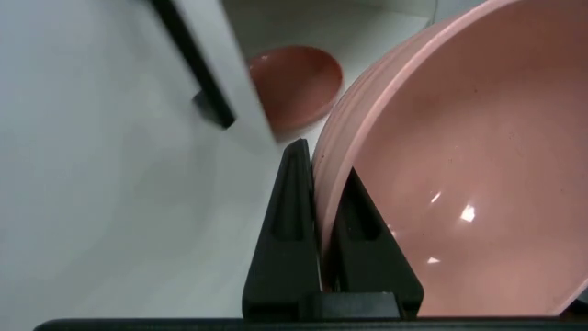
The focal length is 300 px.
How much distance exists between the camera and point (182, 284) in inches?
8.56

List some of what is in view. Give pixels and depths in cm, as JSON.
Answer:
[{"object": "pale pink bowl", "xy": [469, 156], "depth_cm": 16.2}, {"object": "red plate", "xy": [292, 85], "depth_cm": 42.1}]

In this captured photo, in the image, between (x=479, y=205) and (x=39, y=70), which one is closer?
(x=39, y=70)

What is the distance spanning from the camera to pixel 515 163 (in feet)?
0.52

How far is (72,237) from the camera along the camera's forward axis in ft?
0.46

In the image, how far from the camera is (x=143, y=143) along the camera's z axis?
0.483 feet

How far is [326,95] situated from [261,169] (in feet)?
0.71

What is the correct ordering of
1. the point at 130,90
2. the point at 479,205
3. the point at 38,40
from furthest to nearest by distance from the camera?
the point at 479,205 → the point at 130,90 → the point at 38,40

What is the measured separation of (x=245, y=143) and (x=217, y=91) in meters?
0.05

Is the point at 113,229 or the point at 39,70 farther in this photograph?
the point at 113,229

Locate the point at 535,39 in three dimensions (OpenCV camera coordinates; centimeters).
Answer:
(9.2, -5.1, 11.6)

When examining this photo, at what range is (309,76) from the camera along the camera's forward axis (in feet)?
1.40

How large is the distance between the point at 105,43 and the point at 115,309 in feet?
0.49

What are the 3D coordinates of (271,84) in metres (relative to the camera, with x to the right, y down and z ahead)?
(-0.033, -0.124, 0.427)

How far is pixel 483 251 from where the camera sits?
0.551 feet

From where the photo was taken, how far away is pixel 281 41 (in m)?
0.52

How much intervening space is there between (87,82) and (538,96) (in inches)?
7.61

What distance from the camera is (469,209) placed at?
170 mm
